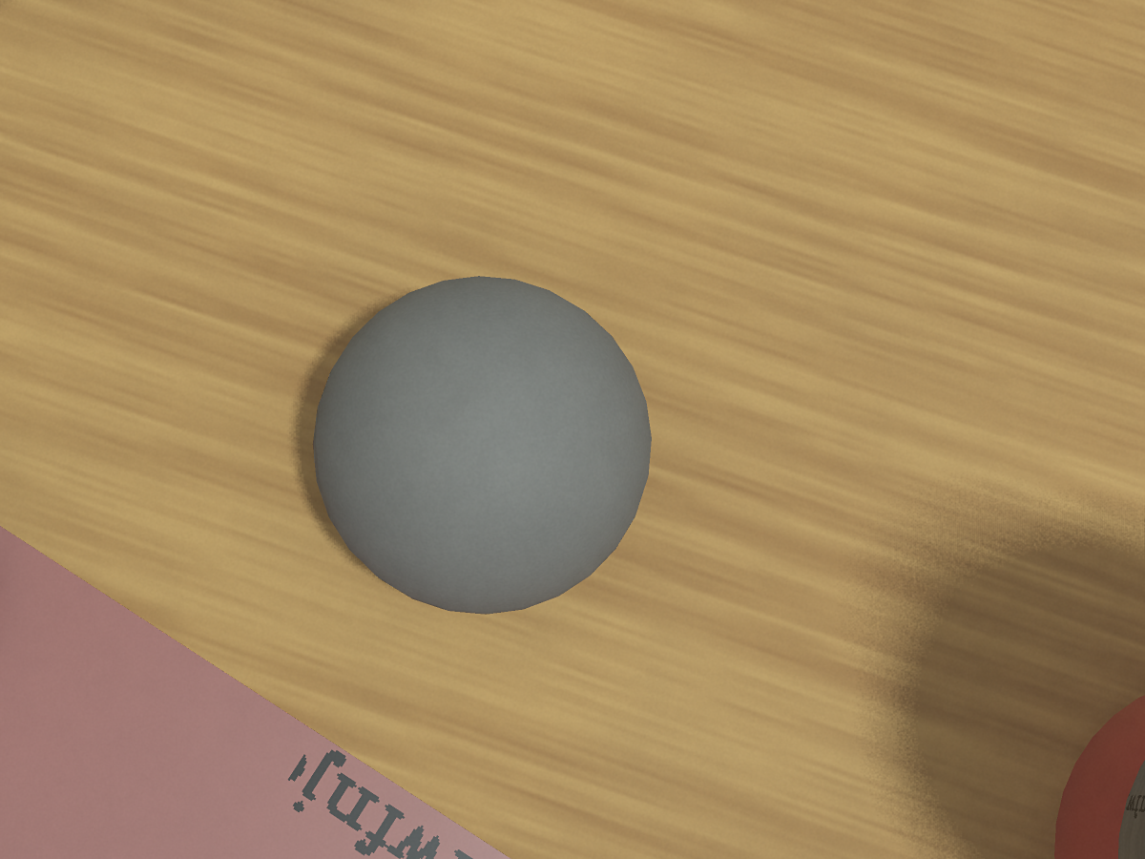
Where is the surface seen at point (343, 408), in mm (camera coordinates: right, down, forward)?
(-43, -4, 300)

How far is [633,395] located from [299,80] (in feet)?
0.399

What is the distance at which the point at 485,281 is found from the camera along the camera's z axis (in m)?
0.311

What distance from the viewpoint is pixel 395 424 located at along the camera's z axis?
291 mm

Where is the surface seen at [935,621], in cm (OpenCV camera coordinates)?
(7.8, 4.1, 34.8)

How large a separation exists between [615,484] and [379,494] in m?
0.044

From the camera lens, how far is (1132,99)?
1.214ft

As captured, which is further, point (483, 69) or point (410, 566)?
point (483, 69)

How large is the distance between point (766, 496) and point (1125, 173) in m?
0.111

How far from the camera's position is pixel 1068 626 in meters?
0.348

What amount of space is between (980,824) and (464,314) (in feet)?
0.507

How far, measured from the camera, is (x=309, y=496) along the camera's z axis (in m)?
0.353

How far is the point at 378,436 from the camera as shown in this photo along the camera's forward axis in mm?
293

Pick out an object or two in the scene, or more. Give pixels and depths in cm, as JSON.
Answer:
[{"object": "ball", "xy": [482, 445], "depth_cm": 28.8}]

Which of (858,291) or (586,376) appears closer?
(586,376)

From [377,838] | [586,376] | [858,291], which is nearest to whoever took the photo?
[586,376]

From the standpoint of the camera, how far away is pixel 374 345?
301 millimetres

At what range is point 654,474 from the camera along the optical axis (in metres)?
0.354
